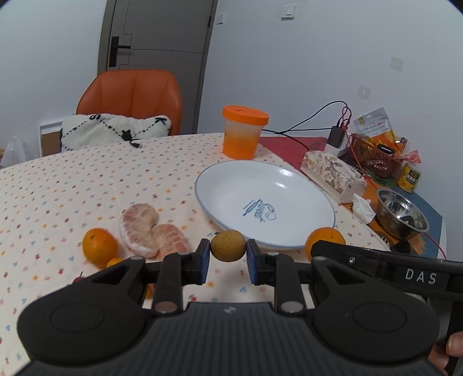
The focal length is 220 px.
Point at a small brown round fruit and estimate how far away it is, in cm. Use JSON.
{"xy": [228, 246], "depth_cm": 14.5}
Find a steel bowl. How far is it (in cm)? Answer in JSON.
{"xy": [402, 214], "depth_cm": 36.7}
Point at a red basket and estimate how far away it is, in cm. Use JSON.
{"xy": [373, 156], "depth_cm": 62.5}
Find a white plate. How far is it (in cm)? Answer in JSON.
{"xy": [231, 185], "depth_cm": 35.8}
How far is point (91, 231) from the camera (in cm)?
19.3
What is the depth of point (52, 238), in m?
0.205
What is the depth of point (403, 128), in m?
0.593
